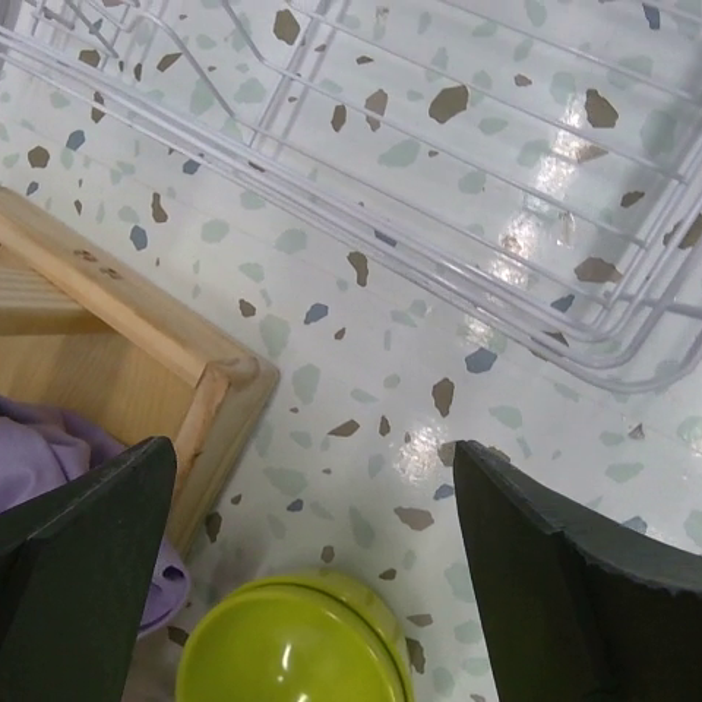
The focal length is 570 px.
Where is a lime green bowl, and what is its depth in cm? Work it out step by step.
Location: (293, 644)
Edges: (190, 635), (402, 635)
Size in pixels = 402 - 190 = 212 px
Physical size ≈ 10.1 cm
Depth = focal length × physical size / size in pixels = 570 × 10.1 / 212 = 27.2 cm
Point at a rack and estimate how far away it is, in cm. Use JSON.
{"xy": [452, 176], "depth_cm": 28.5}
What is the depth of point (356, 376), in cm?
30.7
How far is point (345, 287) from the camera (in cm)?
30.7
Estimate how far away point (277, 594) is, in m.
0.254
